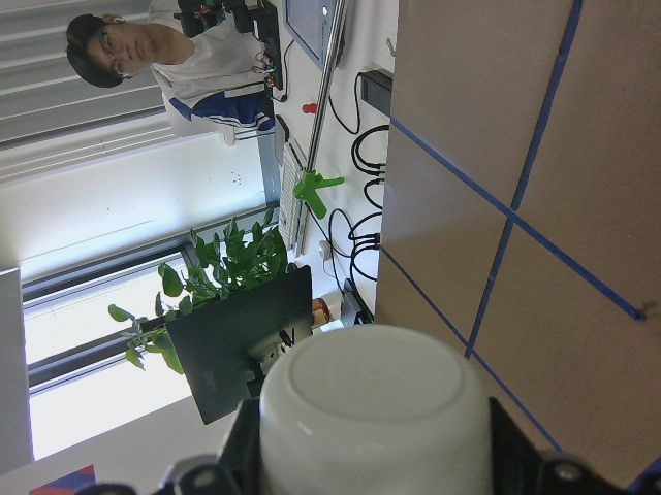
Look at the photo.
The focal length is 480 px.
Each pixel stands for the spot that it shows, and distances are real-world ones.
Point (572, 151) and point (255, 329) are 79 cm apart.
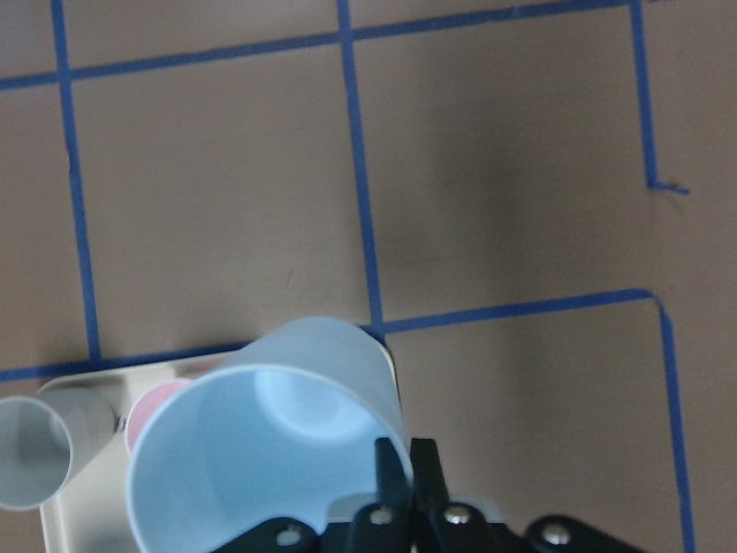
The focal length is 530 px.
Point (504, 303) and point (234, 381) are 30 cm apart.
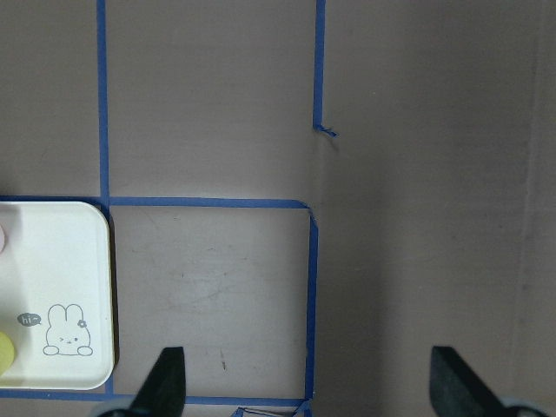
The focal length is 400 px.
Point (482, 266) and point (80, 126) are 49 cm apart.
